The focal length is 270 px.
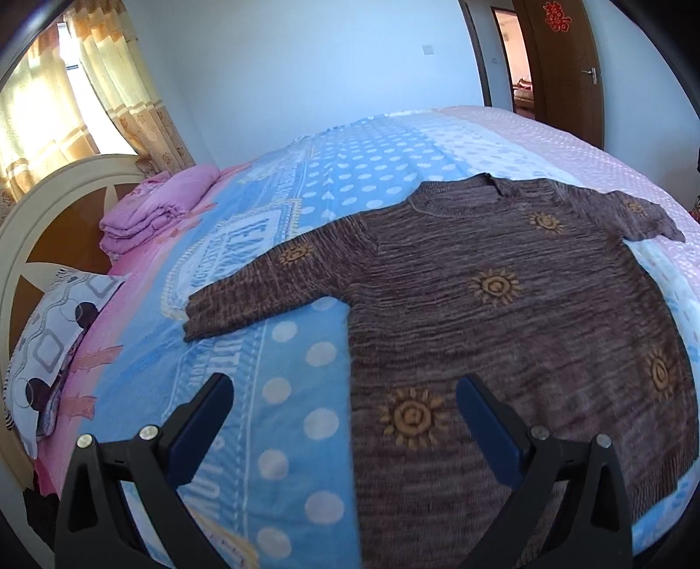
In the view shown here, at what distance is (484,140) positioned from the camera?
0.554m

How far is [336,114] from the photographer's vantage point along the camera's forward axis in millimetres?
1775

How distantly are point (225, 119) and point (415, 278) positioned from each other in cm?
231.0

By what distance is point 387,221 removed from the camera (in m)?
0.385

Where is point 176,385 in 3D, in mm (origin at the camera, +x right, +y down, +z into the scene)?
(-202, 106, 270)

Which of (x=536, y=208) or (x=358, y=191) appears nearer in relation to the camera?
(x=536, y=208)

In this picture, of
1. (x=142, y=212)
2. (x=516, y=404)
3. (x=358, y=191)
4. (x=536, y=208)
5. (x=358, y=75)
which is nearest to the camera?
(x=516, y=404)

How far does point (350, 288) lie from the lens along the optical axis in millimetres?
303

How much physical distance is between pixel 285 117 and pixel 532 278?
2206 mm

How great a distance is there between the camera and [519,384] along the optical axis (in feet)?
0.556

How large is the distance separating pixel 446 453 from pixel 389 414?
0.055 meters

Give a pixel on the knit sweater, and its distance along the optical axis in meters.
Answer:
[516, 331], 0.200 meters

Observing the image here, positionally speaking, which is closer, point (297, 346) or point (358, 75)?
point (297, 346)

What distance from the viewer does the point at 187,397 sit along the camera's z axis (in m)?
0.255

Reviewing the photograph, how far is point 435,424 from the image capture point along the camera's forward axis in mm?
175

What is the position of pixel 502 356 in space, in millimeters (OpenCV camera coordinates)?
(133, 48, 192)

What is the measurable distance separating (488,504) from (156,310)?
21.47 inches

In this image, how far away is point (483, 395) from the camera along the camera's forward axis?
0.085 meters
